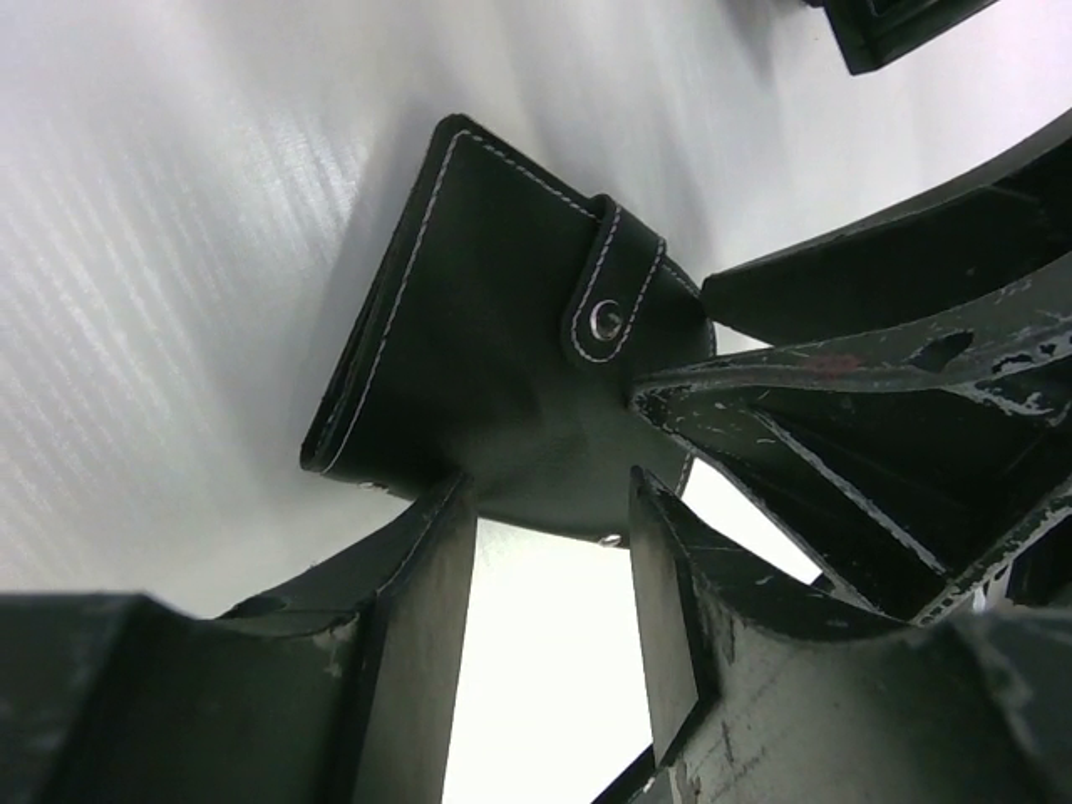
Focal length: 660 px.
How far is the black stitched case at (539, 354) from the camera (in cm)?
15.7
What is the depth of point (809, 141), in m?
0.220
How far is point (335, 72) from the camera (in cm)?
12.8
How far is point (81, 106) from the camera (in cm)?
10.6
